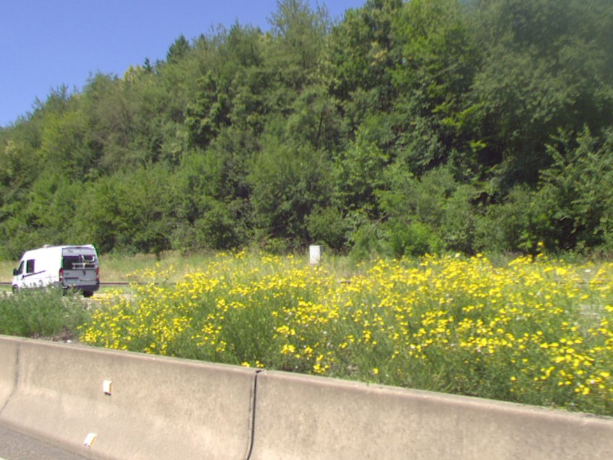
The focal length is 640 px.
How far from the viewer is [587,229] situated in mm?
28669

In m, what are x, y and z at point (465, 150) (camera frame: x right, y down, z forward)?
(10.01, -4.88, 40.79)

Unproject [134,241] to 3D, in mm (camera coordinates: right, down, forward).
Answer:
(-14210, 938, 52158)

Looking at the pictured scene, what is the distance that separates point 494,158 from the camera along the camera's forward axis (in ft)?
128

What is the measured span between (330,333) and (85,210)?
5409cm

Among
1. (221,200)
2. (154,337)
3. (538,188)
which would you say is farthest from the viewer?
(221,200)

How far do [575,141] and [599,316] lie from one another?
29617mm

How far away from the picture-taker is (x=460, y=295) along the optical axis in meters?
3.79

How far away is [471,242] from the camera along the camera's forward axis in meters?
33.1

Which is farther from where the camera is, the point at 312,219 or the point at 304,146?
the point at 304,146

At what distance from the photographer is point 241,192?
47.9 m

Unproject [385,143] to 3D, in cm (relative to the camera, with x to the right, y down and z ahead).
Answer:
(546, -572, 4448)

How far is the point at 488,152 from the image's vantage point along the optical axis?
3847 centimetres

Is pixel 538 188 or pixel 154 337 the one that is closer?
pixel 154 337

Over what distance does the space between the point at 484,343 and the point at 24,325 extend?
6734mm

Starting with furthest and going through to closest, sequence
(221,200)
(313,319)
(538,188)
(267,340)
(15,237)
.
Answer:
(15,237)
(221,200)
(538,188)
(267,340)
(313,319)

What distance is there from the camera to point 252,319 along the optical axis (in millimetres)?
4807

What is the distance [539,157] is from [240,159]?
860 inches

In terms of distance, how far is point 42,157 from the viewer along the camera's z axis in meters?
76.9

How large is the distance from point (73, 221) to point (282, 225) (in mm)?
25594

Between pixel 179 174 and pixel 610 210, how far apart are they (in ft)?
104

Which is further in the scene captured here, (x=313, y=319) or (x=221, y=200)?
(x=221, y=200)

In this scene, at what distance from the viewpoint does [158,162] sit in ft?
234
